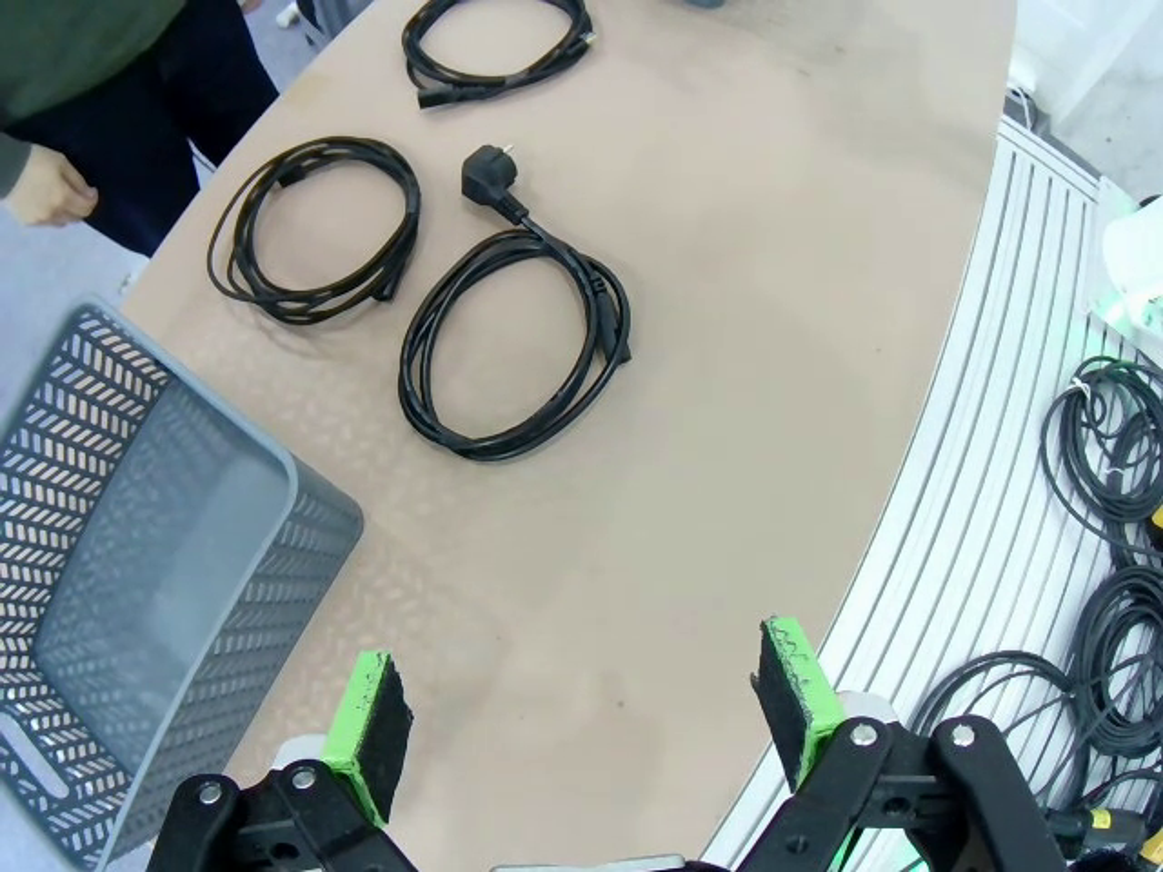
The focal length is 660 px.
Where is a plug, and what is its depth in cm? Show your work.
Location: (491, 171)
Opposite edges: (464, 194), (512, 182)
Size in pixels = sqrt((512 - 464)**2 + (194 - 182)**2) = 49 px
True size ~ 3.5 cm
Depth = focal length * true size / size in pixels = 660 * 3.5 / 49 = 47.1 cm
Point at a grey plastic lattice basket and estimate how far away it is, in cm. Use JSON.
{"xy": [175, 549], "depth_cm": 40.5}
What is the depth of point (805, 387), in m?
0.43
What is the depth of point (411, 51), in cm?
48.3
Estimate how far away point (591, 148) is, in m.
0.47
